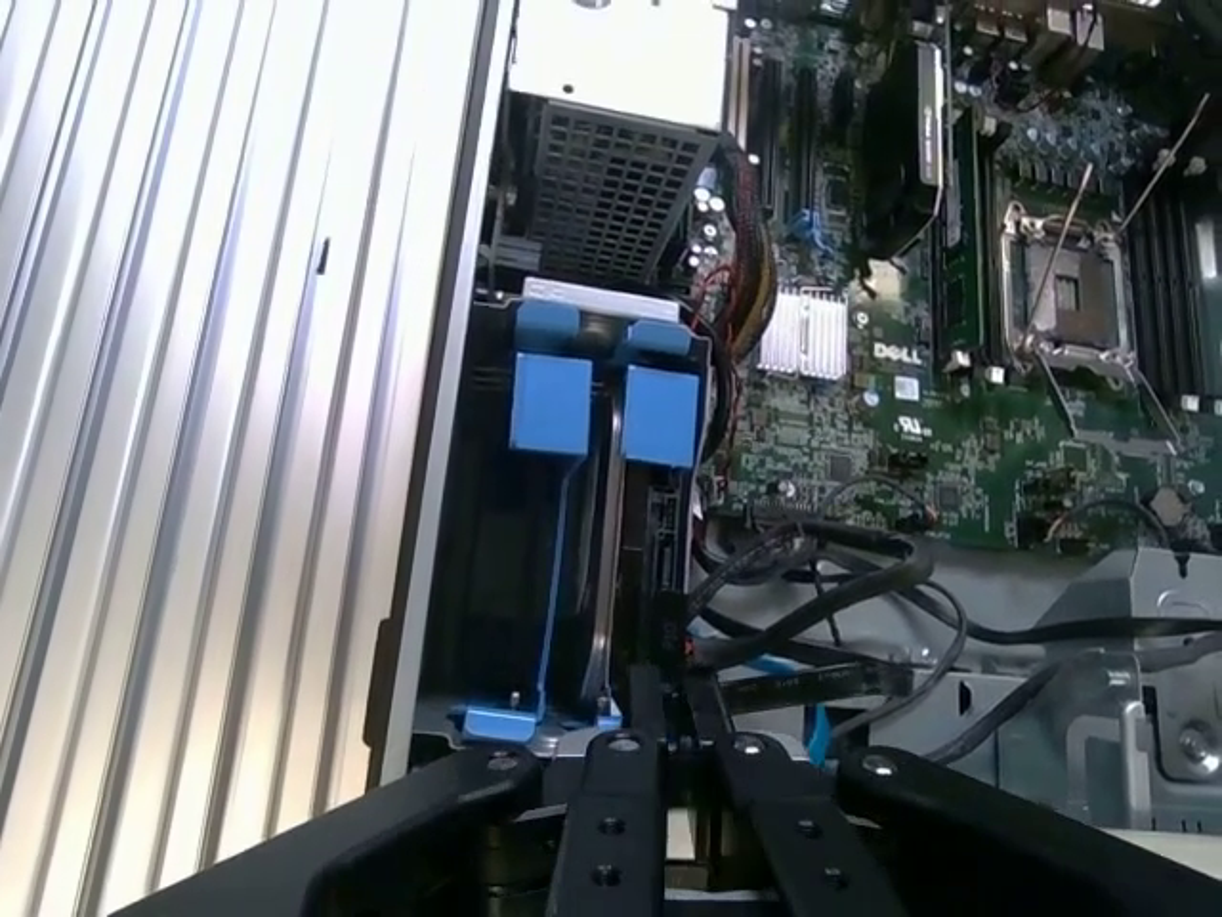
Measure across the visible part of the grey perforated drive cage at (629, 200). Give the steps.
True size ≈ 4.9 cm
Opposite edges: (538, 184), (682, 210)
Size in pixels = √((682 - 538)² + (210 - 184)²) = 146 px
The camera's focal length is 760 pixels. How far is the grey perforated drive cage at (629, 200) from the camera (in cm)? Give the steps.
Depth = focal length · true size / size in pixels = 760 · 4.9 / 146 = 25.5 cm
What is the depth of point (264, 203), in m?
0.360
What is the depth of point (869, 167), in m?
0.376
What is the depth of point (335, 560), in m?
0.333
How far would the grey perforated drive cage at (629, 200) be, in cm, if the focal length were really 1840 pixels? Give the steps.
Depth = focal length · true size / size in pixels = 1840 · 4.9 / 146 = 61.8 cm
